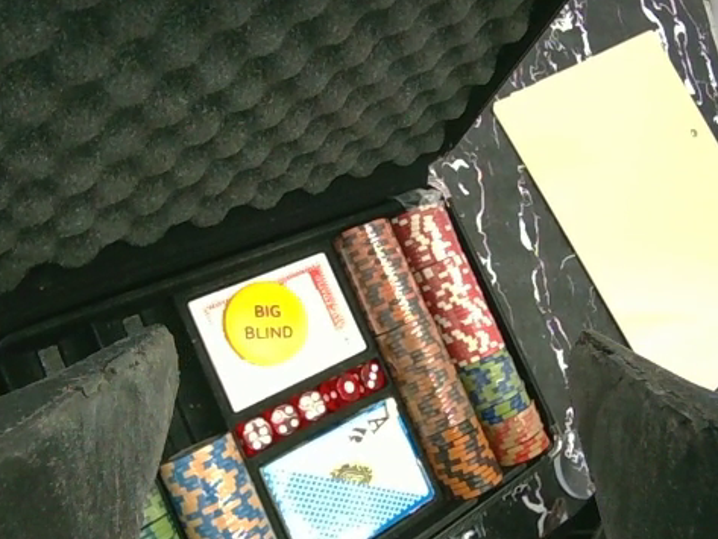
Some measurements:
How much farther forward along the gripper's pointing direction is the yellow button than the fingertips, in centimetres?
13.2 centimetres
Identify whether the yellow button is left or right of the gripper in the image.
Left
